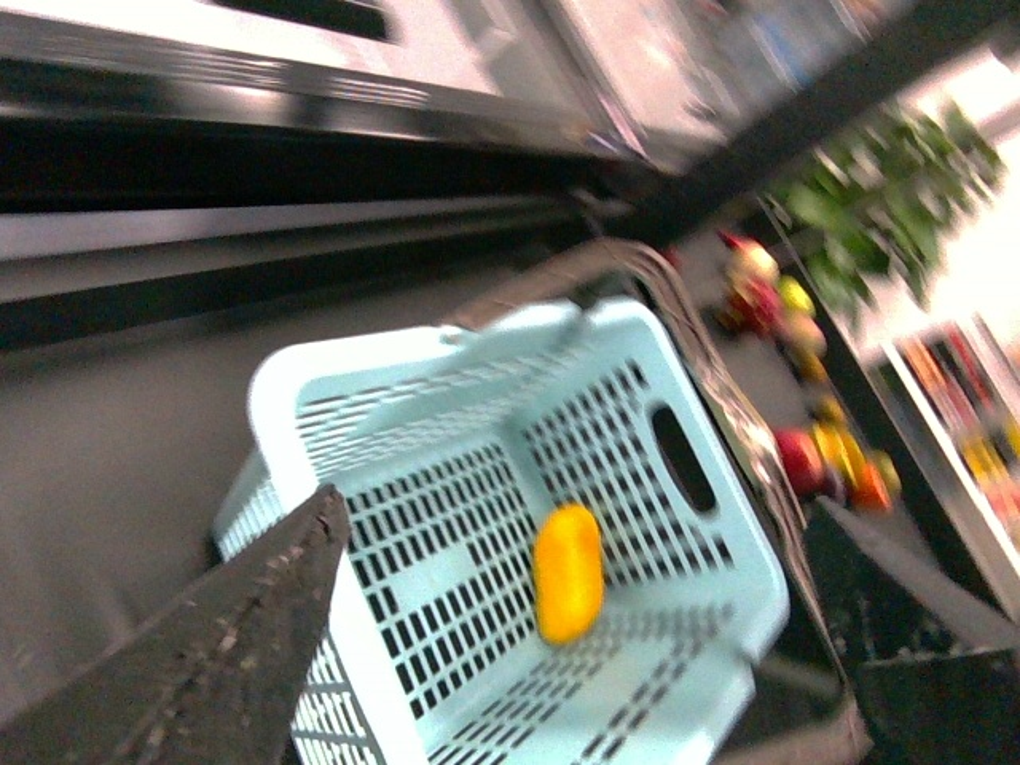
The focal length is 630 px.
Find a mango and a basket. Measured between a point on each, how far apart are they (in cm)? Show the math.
Mango: pixel (569, 569), depth ≈ 55.6 cm
Basket: pixel (480, 464), depth ≈ 59.9 cm
Difference in the image plane ≈ 12.0 cm
Depth difference = 59.9 - 55.6 = 4.3 cm
Total distance = √(difference in the image plane² + depth difference²) = √(12.0² + 4.3²) = 12.7 cm
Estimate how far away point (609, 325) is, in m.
0.51
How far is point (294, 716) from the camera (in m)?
0.09
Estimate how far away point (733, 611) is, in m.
0.49
